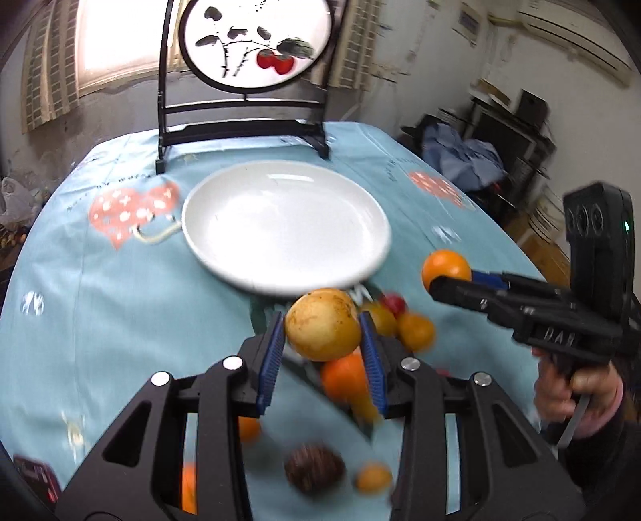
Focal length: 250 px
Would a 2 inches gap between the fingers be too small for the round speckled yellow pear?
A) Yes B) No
B
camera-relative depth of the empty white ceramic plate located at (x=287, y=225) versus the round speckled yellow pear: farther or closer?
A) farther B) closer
A
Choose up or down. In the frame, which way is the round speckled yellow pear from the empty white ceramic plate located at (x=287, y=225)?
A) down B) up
A
